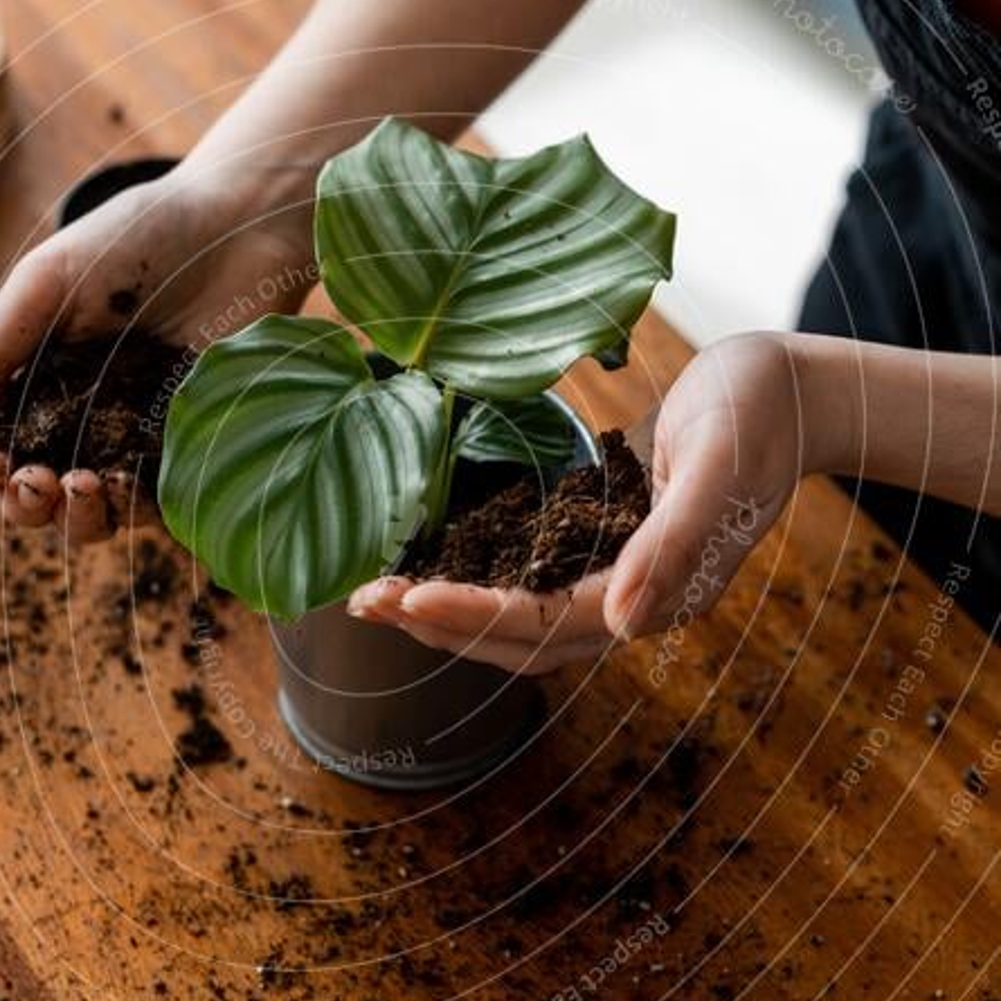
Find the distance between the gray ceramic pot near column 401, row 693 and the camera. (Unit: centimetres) 105
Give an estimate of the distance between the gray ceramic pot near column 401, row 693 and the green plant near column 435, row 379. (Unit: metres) 0.12
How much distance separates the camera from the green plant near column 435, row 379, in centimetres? 99
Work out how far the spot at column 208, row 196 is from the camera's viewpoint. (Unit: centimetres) 111
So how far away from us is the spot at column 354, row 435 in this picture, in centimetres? 97
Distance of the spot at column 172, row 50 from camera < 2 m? yes
